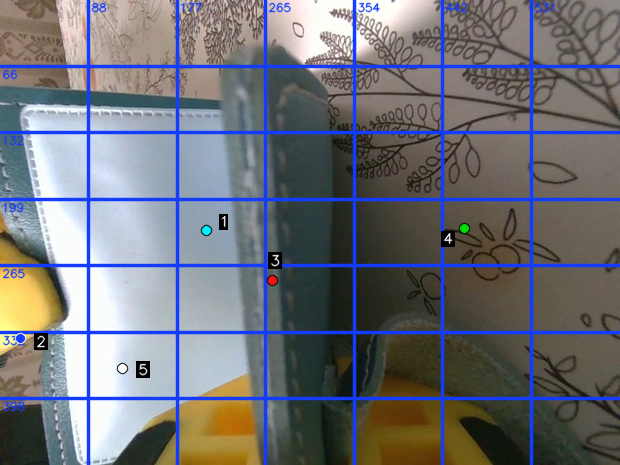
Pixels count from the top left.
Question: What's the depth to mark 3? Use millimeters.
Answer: Roughly 46 mm.

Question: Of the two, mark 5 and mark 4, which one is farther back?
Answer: Mark 5.

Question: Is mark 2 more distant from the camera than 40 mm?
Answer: Yes.

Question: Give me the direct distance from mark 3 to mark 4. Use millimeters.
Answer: Roughly 40 mm.

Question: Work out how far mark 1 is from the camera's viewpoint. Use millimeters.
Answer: Roughly 94 mm.

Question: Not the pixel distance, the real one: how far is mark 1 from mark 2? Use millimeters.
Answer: Roughly 49 mm.

